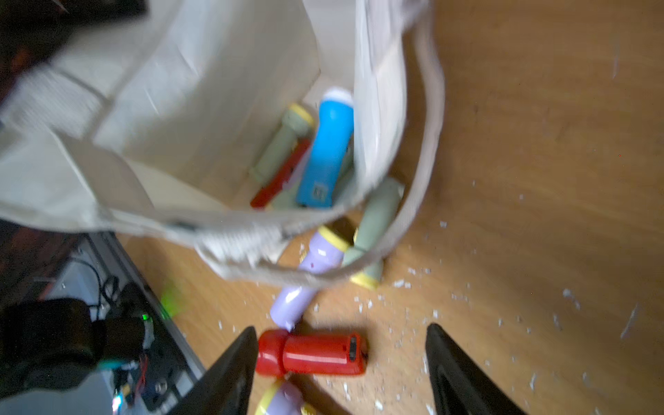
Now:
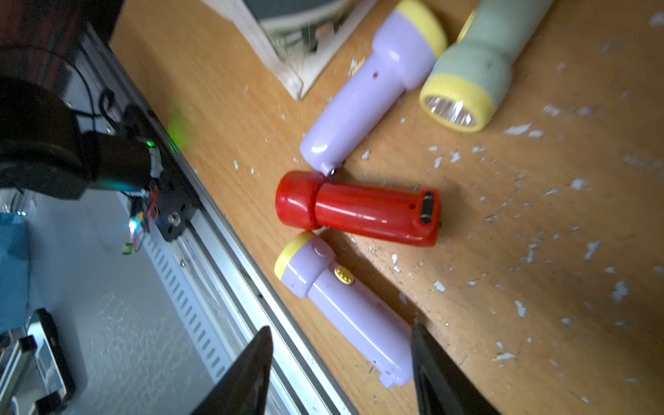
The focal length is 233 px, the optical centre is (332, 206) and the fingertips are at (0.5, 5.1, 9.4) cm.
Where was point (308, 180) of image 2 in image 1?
[277, 337]
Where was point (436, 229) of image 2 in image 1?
[361, 362]
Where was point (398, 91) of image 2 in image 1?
[328, 269]
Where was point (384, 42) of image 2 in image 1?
[314, 246]
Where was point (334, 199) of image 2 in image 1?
[296, 349]
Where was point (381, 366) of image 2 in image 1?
out of view
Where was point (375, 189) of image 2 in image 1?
[322, 337]
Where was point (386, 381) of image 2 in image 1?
out of view
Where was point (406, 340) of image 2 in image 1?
out of view
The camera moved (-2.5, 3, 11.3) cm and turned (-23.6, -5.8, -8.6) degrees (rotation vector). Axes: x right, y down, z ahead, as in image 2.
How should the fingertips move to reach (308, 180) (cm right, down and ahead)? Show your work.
Same point in image 1: (277, 337)
Lens distortion: small, but non-square pixels can throw off triangulation
Depth ≈ 18.1 cm
Right of the camera = (x - centre x) × depth / focal length = (308 - 332) × 18.1 / 233 = -1.9 cm
Down from the camera = (y - centre y) × depth / focal length = (180 - 206) × 18.1 / 233 = -2.0 cm
Offset = (right, down, depth) - fingertips = (-1.9, -2.0, 18.1) - (0.5, 5.1, 9.4) = (-2.4, -7.1, 8.7) cm
Between the fingers? no
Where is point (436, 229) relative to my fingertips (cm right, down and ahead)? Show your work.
Same point in image 1: (361, 362)
Lens distortion: small
Corrected for the turn = (361, 362) rotated by (23.6, 5.8, 8.6) degrees = (365, 253)
Disparity in x = 365 - 436 = -71 px
Pixels from centre = 365 - 332 = 33 px
Depth = (focal length × move right - pixels from centre × move ahead) / disparity = (233 × (-2.5) - 33 × 11.3) / (-71) = (-582.5 - 372.9) / (-71) = -955.4 / (-71) = 13.5 cm
Right of the camera = (x - centre x) × depth / focal length = (436 - 332) × 13.5 / 233 = 6.0 cm
Down from the camera = (y - centre y) × depth / focal length = (229 - 206) × 13.5 / 233 = 1.3 cm
Offset = (right, down, depth) - fingertips = (6.0, 1.3, 13.5) - (0.5, 5.1, 9.4) = (5.5, -3.8, 4.1) cm
Between the fingers? no
